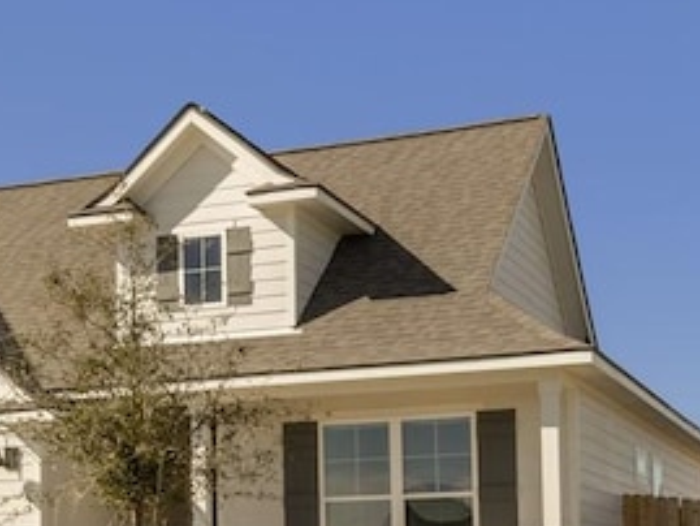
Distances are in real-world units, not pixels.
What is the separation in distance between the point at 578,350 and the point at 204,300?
5875 mm

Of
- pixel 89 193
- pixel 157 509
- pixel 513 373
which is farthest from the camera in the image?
pixel 89 193

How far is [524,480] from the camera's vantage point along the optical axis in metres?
18.2

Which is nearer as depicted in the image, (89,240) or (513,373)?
(513,373)

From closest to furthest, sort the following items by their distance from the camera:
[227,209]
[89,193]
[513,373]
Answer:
[513,373], [227,209], [89,193]

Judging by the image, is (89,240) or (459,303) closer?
(459,303)

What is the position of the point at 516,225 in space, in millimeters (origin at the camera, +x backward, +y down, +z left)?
(-21635, -530, -2372)

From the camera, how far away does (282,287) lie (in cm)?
2017

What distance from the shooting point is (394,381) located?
1811cm

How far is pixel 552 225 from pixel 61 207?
26.7 feet

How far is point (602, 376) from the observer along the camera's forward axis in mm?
18239

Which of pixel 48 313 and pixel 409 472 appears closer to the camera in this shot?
pixel 409 472

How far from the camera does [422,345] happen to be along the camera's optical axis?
59.6ft

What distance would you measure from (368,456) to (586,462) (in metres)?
2.99

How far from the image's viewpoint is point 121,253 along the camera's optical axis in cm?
2037

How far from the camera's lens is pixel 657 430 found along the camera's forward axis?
24.9 meters

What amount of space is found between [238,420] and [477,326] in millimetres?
5272

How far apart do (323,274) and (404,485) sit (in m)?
3.70

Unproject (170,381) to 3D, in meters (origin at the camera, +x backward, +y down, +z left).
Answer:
(-13.05, 1.04, 1.57)

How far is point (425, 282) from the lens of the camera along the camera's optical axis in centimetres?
1998

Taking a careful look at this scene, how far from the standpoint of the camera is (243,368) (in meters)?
18.8

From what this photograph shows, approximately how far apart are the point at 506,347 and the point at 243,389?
3.30 metres

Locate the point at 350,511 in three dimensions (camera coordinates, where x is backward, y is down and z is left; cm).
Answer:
(-1874, 313, 0)
